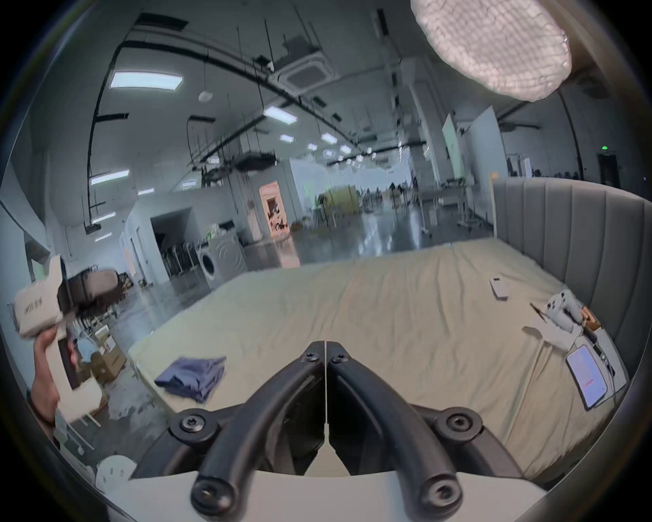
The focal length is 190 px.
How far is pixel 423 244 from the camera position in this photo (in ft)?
8.704

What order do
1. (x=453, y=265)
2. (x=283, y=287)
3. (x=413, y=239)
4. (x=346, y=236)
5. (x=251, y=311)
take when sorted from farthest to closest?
(x=346, y=236) → (x=413, y=239) → (x=283, y=287) → (x=251, y=311) → (x=453, y=265)

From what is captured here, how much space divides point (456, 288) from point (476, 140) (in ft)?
11.193

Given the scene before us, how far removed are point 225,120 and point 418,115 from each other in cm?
723.8

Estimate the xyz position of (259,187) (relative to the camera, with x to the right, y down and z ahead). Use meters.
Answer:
(-3.001, -3.294, 7.895)

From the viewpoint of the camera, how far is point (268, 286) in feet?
3.736

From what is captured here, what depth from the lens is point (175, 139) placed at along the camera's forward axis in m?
4.928

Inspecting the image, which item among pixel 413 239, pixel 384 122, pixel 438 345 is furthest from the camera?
pixel 384 122

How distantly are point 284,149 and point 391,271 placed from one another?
8.529 m

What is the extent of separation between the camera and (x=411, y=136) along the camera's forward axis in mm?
5970

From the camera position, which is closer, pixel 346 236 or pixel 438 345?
pixel 438 345

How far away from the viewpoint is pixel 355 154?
7.362 metres

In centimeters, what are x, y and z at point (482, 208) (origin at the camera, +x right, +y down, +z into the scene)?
(296.7, -99.8, 278.2)

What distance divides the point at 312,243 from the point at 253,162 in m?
4.658

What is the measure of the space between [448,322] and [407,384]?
0.771 feet

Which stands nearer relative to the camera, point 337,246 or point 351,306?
point 351,306

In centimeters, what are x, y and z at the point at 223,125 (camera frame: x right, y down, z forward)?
(-409.1, -539.8, 574.3)

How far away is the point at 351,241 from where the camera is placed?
4014 mm

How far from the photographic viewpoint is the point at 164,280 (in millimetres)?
5175

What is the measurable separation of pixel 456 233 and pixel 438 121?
4.270 m

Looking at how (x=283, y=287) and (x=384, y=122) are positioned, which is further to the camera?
(x=384, y=122)

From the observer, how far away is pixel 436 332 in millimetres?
447

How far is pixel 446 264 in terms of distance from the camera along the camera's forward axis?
2.583ft
